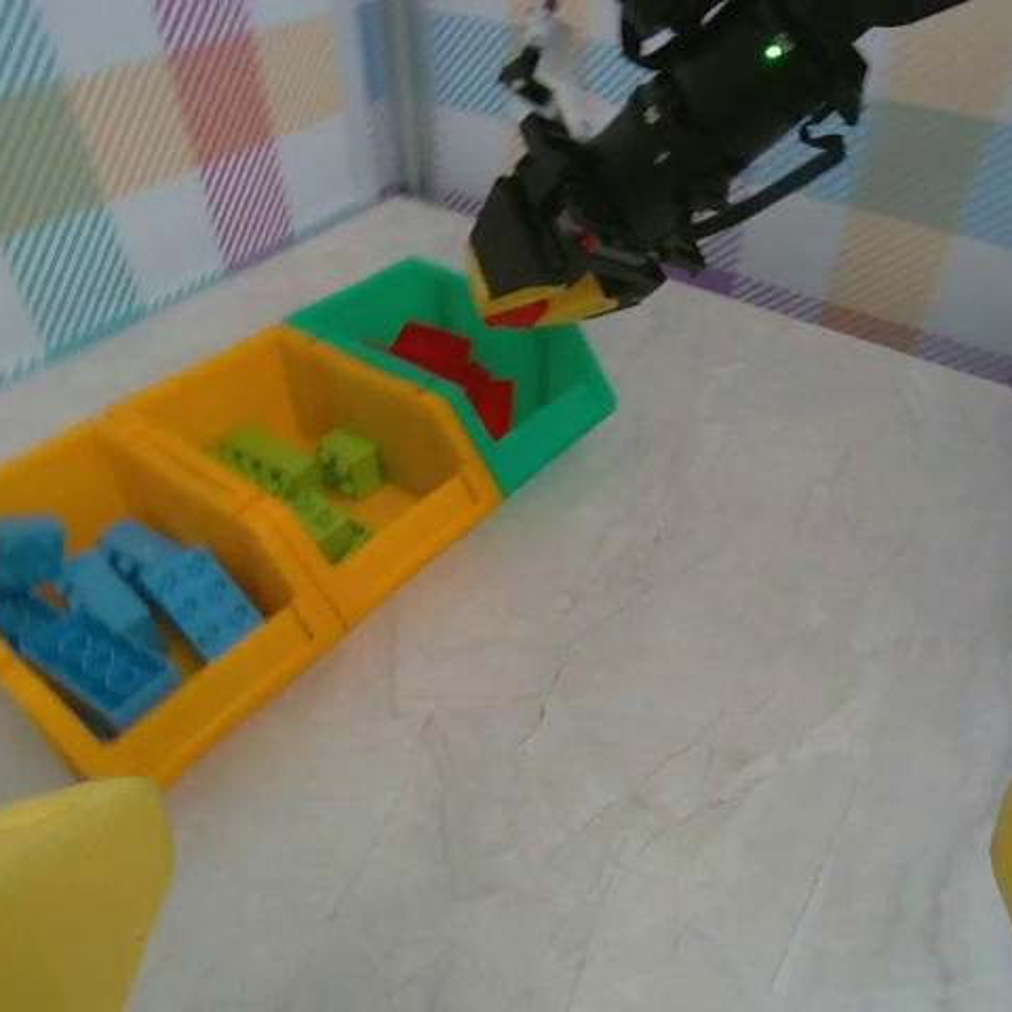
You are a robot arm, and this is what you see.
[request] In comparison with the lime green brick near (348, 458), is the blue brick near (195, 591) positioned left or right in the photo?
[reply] Left
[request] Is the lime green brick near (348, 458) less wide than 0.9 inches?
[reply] No
